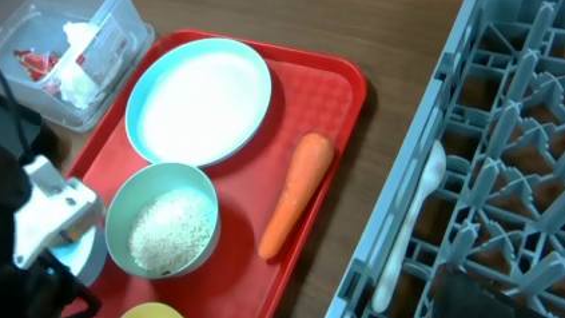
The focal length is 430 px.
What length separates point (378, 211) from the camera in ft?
1.06

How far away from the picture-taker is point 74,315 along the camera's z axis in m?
0.36

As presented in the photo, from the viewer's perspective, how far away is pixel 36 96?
49.4 centimetres

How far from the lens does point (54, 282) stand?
1.008 ft

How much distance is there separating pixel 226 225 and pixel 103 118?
8.82 inches

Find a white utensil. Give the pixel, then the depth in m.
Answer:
[408, 223], 0.382 m

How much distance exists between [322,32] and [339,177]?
197mm

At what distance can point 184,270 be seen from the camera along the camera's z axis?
400 millimetres

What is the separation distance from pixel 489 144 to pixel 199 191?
0.27 m

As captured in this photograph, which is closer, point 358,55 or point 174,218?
point 174,218

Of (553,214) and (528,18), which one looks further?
(528,18)

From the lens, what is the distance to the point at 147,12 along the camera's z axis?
627 millimetres

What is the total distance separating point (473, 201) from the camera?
0.39m

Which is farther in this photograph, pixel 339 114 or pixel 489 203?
pixel 339 114

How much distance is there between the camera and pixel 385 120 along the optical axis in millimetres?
465

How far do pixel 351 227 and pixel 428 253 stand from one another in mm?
67

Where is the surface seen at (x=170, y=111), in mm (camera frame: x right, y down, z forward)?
(-140, -59, 523)

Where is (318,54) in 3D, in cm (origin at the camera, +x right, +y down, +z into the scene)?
(4.0, -12.0, 49.9)
